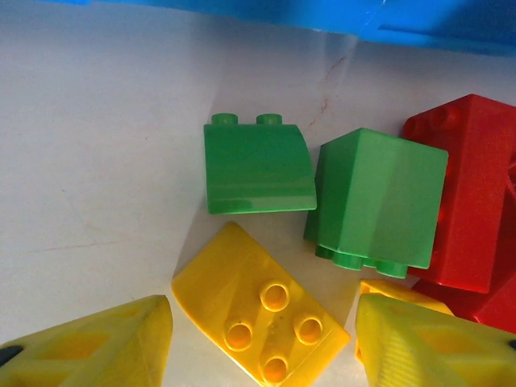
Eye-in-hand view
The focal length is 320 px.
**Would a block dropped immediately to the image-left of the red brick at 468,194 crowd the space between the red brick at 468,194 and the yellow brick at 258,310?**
Yes.

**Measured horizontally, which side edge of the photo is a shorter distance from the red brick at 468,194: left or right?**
Right.

